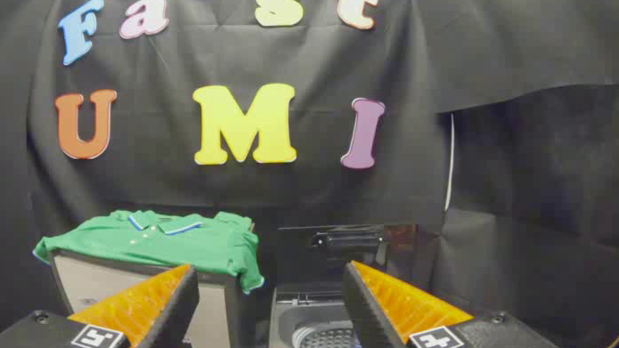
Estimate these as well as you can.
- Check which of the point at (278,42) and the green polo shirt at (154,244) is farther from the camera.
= point at (278,42)
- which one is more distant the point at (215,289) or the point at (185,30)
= point at (185,30)
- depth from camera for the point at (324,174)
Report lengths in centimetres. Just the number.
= 103.5
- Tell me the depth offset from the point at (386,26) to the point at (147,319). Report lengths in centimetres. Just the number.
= -90.9
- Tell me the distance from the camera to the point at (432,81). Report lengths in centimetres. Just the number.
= 101.8
